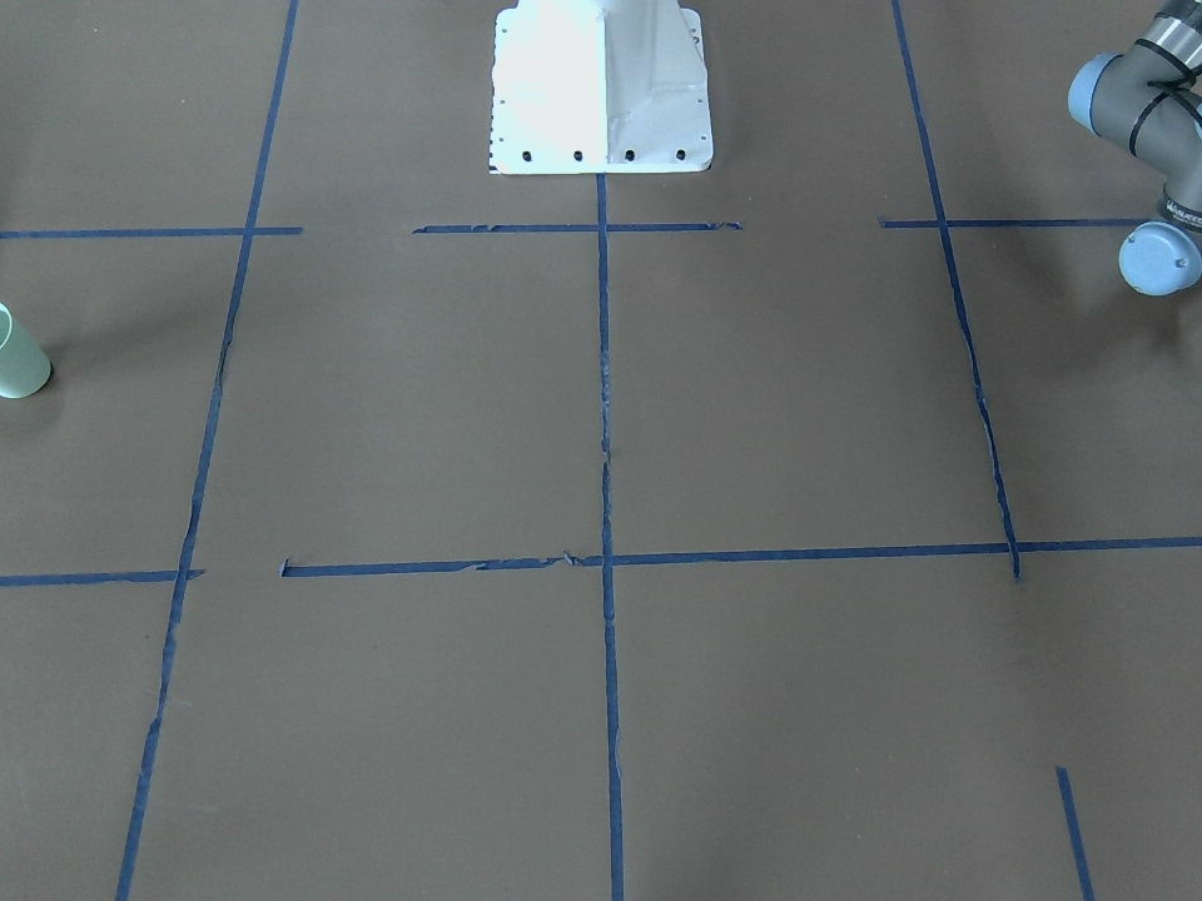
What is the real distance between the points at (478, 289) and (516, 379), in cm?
12.5
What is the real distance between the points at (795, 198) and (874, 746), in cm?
61.9
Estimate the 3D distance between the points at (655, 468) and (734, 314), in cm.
20.8
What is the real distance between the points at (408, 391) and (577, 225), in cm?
27.8
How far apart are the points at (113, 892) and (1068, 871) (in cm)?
79.2
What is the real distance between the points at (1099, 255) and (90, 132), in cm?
119.4
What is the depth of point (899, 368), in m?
0.937
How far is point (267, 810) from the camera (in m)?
0.732
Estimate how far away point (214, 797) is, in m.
0.734
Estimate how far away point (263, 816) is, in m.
0.730
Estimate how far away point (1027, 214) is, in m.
1.031
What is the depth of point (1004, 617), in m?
0.834
